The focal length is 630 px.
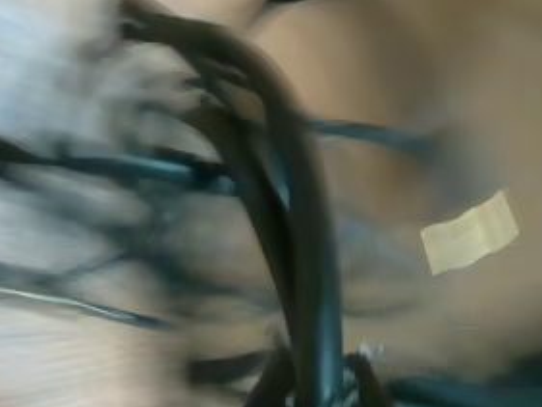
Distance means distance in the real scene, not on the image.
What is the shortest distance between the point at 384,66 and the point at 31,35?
1.614 feet

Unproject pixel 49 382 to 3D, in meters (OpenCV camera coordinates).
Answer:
(-0.148, 0.120, 0.444)

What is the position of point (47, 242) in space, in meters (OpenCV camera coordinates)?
(-0.127, 0.021, 0.373)

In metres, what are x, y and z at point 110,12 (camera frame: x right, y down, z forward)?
(-0.081, -0.098, 0.321)

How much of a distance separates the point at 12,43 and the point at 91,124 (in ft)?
0.24

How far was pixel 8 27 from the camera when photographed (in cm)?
28.0

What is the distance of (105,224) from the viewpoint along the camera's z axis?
40.8cm

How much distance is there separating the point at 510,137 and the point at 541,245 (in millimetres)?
174

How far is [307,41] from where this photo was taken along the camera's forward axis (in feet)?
1.72

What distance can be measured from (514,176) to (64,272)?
0.75m

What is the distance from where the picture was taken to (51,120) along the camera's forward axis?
0.33 metres

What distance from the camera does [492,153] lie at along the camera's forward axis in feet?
3.16

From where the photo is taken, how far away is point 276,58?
0.49 meters

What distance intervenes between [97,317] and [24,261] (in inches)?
4.10

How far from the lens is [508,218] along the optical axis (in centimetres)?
94.3

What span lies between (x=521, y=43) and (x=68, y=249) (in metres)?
0.82

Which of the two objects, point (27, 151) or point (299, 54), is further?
point (299, 54)

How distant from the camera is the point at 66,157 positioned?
0.35m

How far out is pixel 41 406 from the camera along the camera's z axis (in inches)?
17.66
